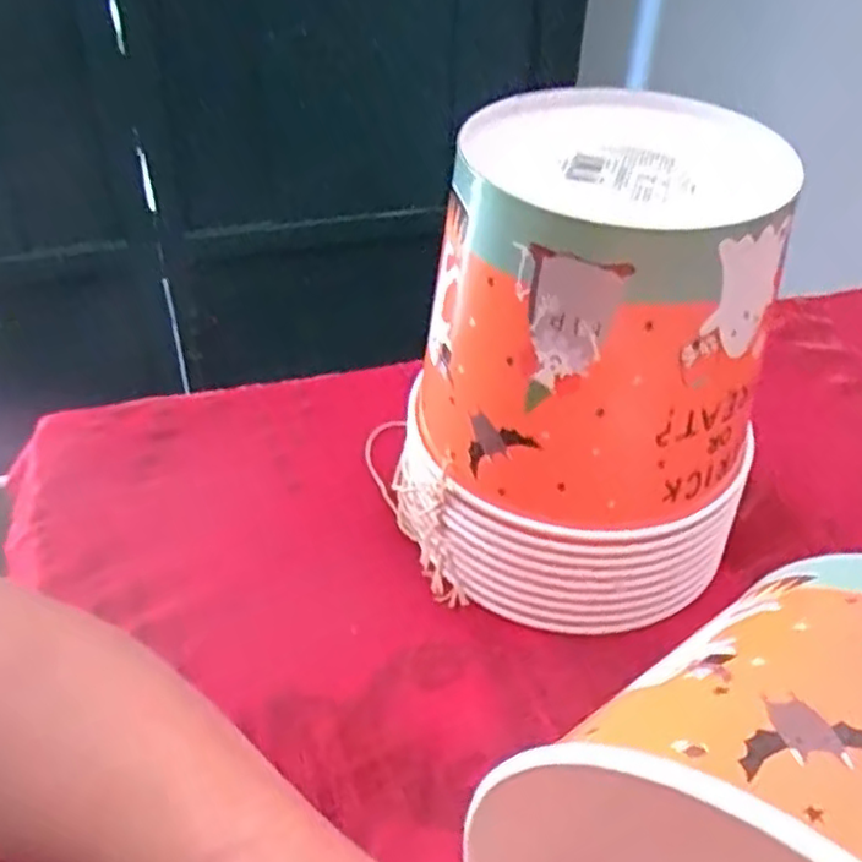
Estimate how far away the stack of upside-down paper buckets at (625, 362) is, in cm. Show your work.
Edge pixels: (645, 91), (543, 631)
Actual span ≈ 25.1 cm
Span in pixels = √((645 − 543)² + (631 − 91)²) = 550 px
Focal length ≈ 830 px
Depth = focal length × actual span / span in pixels = 830 × 25.1 / 550 = 37.9 cm
